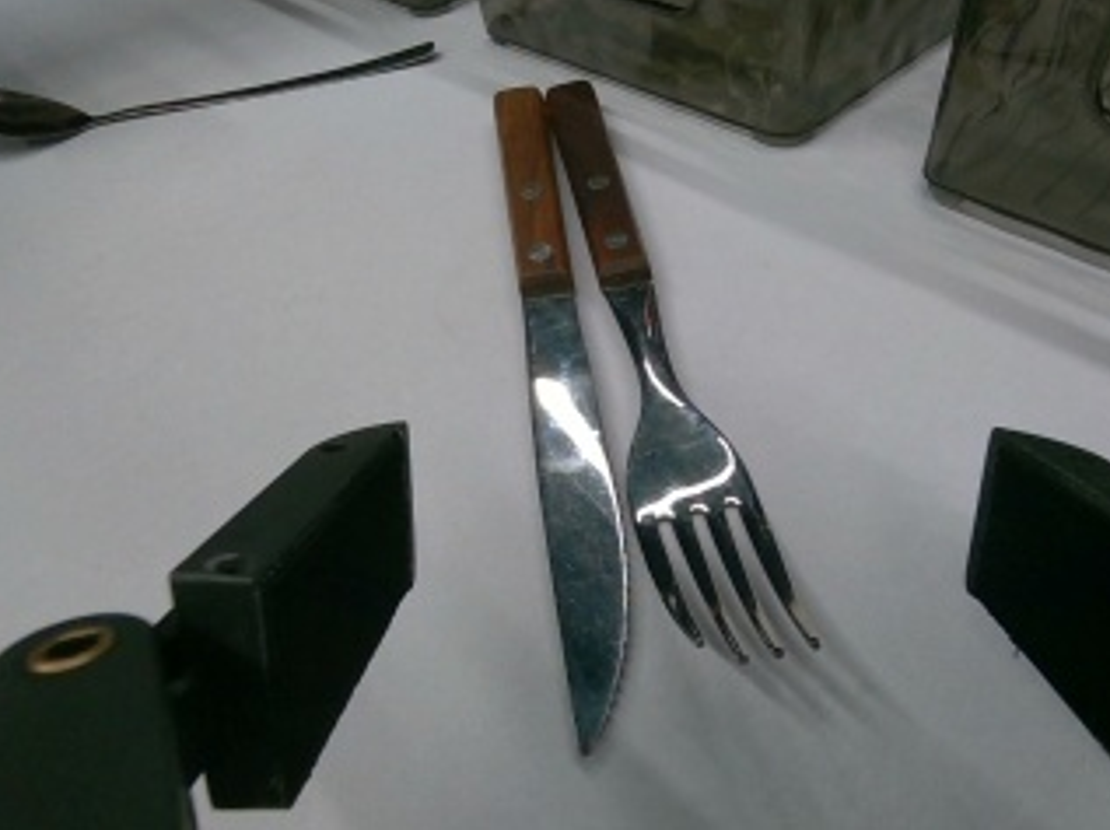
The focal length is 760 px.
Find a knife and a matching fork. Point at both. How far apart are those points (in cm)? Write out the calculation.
Knife: at (583, 530), depth ~ 14.3 cm
Matching fork: at (691, 488), depth ~ 14.7 cm
Difference in the image plane ~ 2.2 cm
Depth difference = 14.7 - 14.3 = 0.4 cm
Total distance = sqrt(difference in the image plane**2 + depth difference**2) = sqrt(2.2**2 + 0.4**2) = 2.2 cm
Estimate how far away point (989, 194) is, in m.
0.187
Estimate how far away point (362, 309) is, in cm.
19.7
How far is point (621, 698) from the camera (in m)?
0.123
